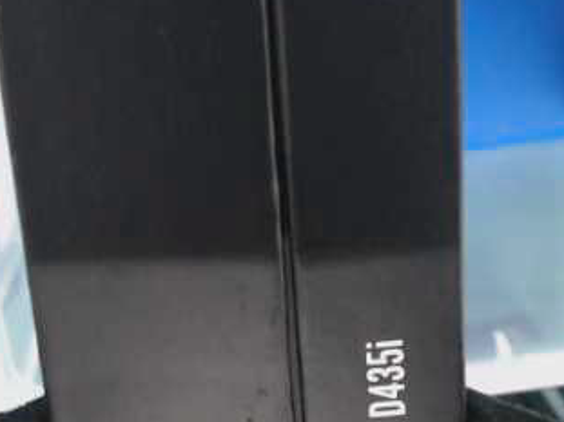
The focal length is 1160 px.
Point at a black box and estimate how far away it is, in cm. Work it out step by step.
Pixel: (234, 115)
Endpoints: (42, 359), (459, 353)
Apparent size = sqrt((459 - 42)^2 + (359 - 353)^2) = 417 px
True size: about 5.3 cm
Distance = focal length * true size / apparent size = 1160 * 5.3 / 417 = 14.7 cm
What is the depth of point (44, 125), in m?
0.137
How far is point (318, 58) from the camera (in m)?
0.134
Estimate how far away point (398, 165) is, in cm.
13.8
